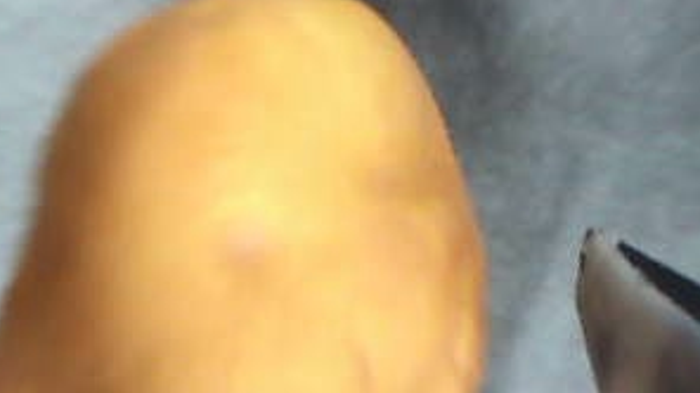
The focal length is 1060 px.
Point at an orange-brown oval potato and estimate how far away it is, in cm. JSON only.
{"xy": [240, 344], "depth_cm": 11.9}
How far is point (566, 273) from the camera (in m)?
0.17
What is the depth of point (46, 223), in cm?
13.5
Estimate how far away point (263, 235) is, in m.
0.12
